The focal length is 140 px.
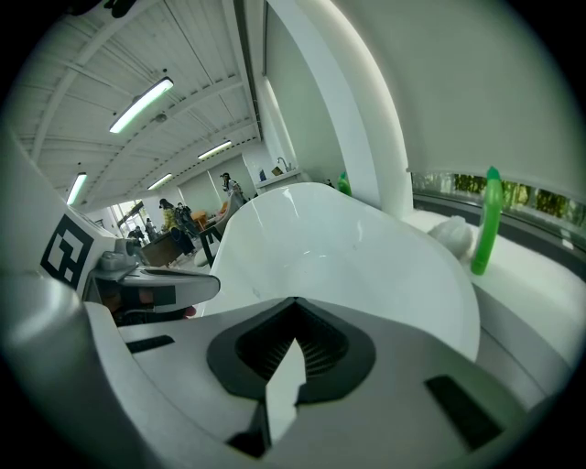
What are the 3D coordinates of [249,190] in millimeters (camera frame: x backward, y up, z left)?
(-4580, 1390, 1527)

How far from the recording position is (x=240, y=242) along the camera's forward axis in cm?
73.3

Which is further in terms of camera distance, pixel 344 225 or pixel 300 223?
pixel 300 223

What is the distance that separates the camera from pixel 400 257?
318mm

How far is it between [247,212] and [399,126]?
3.247 ft

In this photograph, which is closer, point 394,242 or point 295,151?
point 394,242

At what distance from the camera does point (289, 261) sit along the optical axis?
1014mm

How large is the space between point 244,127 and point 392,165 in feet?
13.76

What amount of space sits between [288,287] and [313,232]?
1.386 feet

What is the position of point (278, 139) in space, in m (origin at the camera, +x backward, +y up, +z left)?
(-1.816, 1.342, 0.218)

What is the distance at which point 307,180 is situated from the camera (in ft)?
4.29

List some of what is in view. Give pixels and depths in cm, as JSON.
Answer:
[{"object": "tub", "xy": [365, 267], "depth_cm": 53.2}]

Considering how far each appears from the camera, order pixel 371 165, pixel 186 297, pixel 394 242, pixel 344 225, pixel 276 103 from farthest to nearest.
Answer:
pixel 276 103 → pixel 344 225 → pixel 371 165 → pixel 394 242 → pixel 186 297

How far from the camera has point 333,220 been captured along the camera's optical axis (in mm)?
775

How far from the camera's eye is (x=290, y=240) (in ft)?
3.44

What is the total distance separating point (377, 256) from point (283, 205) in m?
0.77

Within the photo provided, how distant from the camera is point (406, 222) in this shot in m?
0.49

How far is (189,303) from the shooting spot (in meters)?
0.12
